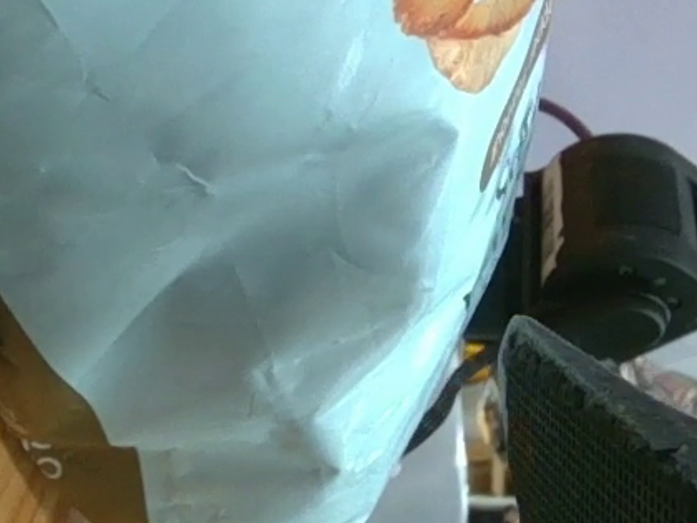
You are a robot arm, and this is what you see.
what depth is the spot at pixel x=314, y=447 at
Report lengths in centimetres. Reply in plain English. The spot at pixel x=314, y=447 appears at a camera distance of 14.8 cm.
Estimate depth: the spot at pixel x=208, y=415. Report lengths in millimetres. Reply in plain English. The spot at pixel x=208, y=415 is at a depth of 139 mm.
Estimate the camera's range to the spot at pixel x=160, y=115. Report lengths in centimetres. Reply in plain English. The spot at pixel x=160, y=115 lies at roughly 10.5 cm from the camera.
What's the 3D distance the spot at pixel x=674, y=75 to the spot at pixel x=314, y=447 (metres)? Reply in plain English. The distance of the spot at pixel x=674, y=75 from the spot at pixel x=314, y=447 is about 0.667 m.
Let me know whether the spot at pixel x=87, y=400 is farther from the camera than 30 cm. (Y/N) N.
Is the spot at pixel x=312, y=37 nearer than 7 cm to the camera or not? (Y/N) N.
